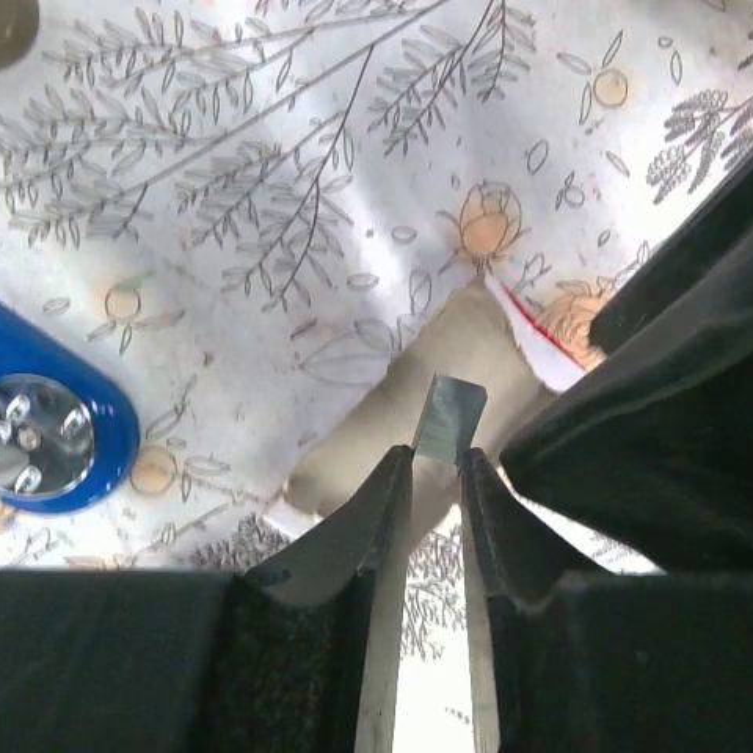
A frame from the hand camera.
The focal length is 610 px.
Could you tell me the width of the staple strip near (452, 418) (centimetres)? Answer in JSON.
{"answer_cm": 1.4}

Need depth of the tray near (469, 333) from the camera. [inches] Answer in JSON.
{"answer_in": 6.3}

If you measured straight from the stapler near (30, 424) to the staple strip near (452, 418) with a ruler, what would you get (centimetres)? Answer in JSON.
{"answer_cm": 9.7}

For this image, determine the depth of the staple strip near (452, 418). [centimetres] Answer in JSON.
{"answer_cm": 15.3}

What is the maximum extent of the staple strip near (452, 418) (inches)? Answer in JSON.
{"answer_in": 0.9}

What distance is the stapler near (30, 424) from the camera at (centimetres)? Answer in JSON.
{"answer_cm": 13.7}

